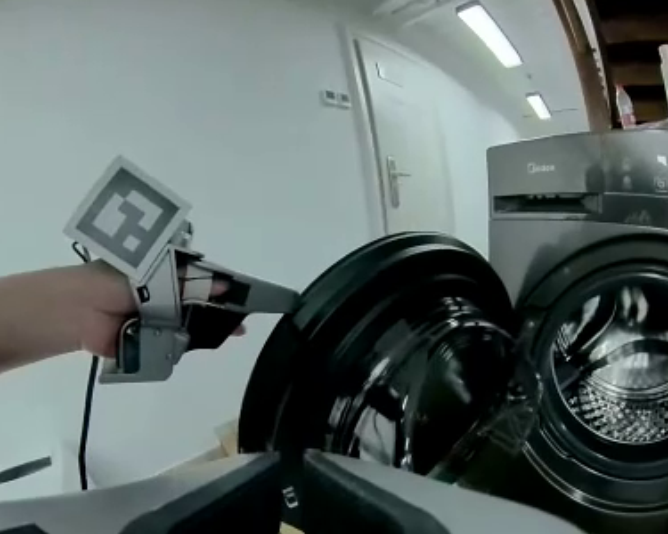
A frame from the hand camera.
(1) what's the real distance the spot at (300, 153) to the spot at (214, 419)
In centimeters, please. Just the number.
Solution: 138.8
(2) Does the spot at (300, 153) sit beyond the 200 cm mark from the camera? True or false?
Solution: False
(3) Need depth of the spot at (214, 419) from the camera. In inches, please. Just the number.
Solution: 41.1
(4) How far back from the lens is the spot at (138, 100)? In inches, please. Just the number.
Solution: 33.7
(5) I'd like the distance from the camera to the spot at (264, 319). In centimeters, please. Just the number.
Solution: 123.4
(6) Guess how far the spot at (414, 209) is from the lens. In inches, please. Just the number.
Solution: 78.3
